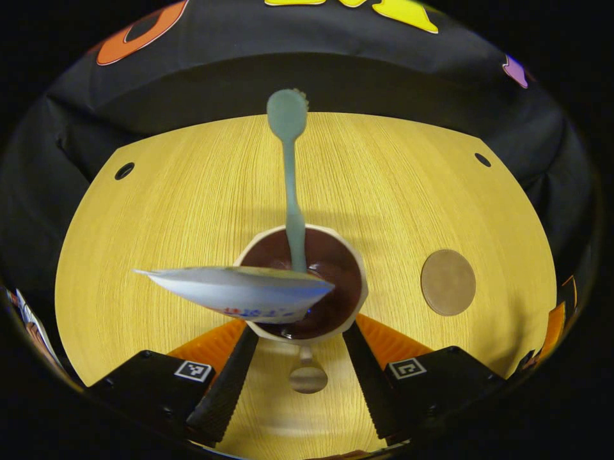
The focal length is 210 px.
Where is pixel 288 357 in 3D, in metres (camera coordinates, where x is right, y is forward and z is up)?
(-0.019, 0.172, -0.149)

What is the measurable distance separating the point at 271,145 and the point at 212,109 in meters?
0.172

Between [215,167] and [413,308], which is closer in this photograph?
[413,308]

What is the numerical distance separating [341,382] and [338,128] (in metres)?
0.450

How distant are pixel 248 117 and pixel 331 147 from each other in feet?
0.676

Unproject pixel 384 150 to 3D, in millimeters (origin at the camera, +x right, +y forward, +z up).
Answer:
(137, 318, 160)

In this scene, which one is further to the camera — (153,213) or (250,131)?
(250,131)

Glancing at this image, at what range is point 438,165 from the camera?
0.311 metres

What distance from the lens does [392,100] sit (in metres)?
0.320

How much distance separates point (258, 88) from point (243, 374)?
1.469ft

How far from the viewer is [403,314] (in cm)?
19.2

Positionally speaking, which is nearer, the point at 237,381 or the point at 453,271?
the point at 237,381

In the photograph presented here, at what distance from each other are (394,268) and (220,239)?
0.210 m

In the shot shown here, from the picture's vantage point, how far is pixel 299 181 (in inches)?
10.88

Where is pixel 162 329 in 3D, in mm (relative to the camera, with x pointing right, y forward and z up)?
(-174, 171, -136)

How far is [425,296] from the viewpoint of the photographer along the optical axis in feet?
0.654

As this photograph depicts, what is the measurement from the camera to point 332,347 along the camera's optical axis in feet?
0.581

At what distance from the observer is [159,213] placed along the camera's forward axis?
9.75 inches

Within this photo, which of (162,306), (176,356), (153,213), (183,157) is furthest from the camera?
(183,157)

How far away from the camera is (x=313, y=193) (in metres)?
0.266

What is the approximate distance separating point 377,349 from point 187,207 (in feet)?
0.940

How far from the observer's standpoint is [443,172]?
0.992 ft

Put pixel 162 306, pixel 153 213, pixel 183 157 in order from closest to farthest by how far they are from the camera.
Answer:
pixel 162 306
pixel 153 213
pixel 183 157
